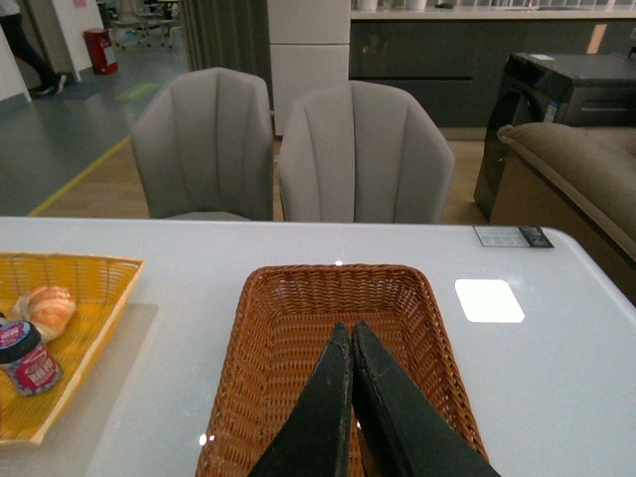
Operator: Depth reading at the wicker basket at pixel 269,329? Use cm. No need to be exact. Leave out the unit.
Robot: 53
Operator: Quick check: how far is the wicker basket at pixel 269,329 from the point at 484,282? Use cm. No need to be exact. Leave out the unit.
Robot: 37
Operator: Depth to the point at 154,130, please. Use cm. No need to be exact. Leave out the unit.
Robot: 117
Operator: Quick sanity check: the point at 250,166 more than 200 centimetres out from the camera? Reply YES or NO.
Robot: NO
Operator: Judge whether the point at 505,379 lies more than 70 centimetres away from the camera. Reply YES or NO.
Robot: NO
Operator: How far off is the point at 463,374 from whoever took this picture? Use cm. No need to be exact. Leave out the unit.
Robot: 49
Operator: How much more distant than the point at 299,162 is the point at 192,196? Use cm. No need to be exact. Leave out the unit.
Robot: 31
